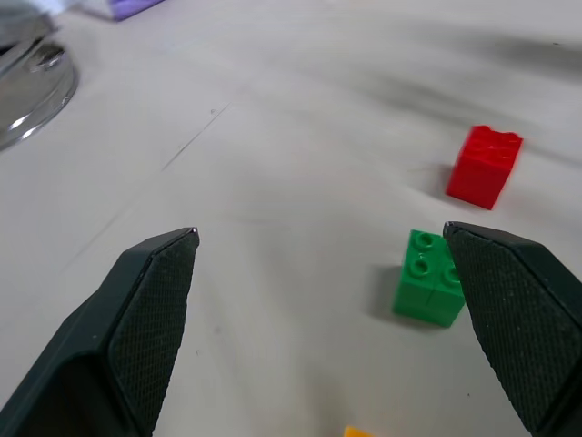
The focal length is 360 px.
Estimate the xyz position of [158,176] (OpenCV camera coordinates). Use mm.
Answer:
(-101, -34, 273)

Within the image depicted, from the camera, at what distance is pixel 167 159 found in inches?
11.14

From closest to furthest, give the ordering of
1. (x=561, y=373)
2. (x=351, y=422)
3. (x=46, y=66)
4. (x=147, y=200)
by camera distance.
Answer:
(x=561, y=373) → (x=351, y=422) → (x=147, y=200) → (x=46, y=66)

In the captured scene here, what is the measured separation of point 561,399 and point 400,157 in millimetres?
213

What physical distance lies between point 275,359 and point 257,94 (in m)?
0.237

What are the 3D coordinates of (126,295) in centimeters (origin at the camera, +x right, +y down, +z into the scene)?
(-2.9, 1.4, 6.4)

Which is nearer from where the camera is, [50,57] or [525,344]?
[525,344]

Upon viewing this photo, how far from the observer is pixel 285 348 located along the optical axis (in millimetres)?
182

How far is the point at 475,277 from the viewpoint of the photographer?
0.087 metres

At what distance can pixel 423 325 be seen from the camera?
18.1cm

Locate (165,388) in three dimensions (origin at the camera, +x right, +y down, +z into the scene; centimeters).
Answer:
(-2.7, 3.6, 7.5)

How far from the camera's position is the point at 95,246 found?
0.235 m

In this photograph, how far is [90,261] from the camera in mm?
228

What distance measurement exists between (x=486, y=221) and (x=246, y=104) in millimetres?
215

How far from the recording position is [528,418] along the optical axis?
0.221 ft

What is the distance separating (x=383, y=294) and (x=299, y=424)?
0.078 metres

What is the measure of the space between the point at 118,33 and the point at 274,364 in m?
0.456

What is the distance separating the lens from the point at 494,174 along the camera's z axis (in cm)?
20.7

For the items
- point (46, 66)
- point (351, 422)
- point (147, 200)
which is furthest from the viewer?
point (46, 66)

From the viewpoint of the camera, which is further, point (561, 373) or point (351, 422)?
point (351, 422)

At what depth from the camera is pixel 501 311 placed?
7.5cm

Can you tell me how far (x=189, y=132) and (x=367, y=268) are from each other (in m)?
0.190

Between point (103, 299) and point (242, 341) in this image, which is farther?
point (242, 341)
